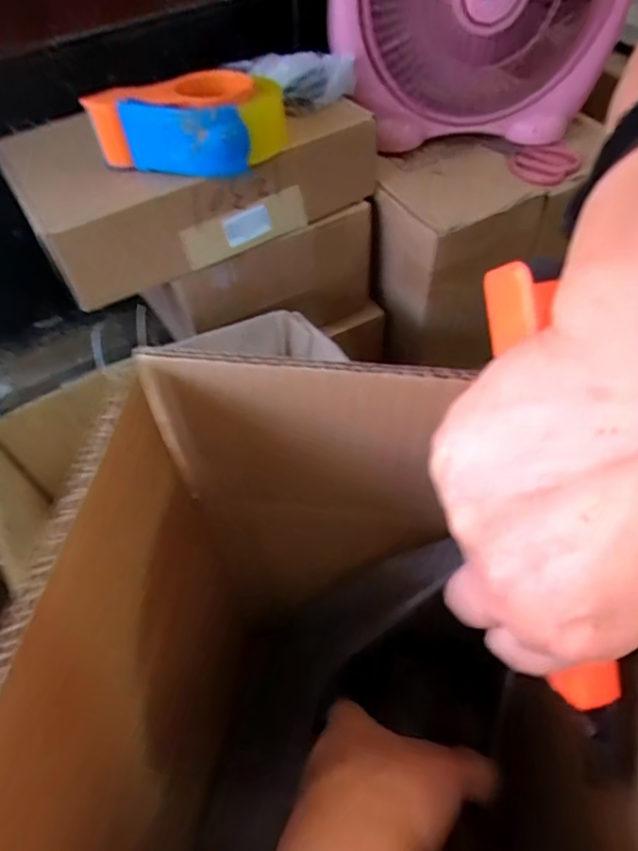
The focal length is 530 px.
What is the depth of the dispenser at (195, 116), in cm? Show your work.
Edges: (99, 146), (284, 110)
Physical size ~ 18.6 cm
Size in pixels = sqrt((284 - 99)**2 + (146 - 110)**2) = 188 px
Distance from the camera = focal length * physical size / size in pixels = 530 * 18.6 / 188 = 52.4 cm
